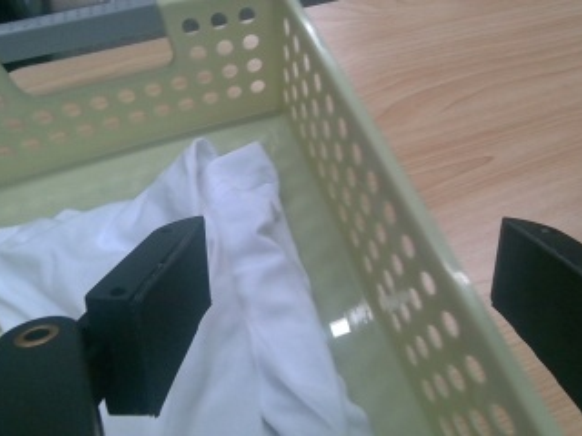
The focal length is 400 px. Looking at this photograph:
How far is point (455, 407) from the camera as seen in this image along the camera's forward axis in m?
0.138

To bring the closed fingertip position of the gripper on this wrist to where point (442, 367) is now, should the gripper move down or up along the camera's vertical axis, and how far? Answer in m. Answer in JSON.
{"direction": "down", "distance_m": 0.047}

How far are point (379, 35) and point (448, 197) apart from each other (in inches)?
6.05

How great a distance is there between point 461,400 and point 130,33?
22.0cm

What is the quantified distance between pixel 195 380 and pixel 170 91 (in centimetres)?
16.2

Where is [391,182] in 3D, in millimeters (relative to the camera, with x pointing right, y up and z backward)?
(36, 13, -139)

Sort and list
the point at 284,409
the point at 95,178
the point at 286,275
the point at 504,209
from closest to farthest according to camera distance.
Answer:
the point at 284,409 < the point at 286,275 < the point at 504,209 < the point at 95,178

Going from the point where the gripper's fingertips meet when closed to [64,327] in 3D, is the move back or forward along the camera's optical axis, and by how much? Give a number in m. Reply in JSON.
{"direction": "back", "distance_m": 0.047}

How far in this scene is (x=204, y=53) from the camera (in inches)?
8.76

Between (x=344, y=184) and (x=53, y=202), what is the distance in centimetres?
17.2

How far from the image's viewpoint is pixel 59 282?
177 millimetres

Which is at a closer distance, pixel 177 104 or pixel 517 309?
pixel 517 309

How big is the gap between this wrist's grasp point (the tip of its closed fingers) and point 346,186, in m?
0.076

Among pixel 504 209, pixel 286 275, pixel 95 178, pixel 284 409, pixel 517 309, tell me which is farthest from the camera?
pixel 95 178

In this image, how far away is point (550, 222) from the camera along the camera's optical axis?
21.7 cm

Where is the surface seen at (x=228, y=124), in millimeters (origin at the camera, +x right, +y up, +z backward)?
(-41, 61, -262)

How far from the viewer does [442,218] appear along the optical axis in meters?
0.223

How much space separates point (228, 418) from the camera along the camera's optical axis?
0.473ft

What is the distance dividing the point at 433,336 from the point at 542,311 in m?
0.067

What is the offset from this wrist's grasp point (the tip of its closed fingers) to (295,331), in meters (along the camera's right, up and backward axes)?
(-0.015, -0.040, -0.051)

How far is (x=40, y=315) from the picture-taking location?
177mm

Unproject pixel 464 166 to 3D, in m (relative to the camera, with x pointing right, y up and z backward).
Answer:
(0.109, 0.032, -0.240)

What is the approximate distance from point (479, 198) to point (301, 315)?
13.4 centimetres

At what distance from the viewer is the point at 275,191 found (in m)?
0.214

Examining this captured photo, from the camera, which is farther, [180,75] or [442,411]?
[180,75]

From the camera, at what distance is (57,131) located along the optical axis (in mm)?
231

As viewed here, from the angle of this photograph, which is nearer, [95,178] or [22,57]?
[22,57]
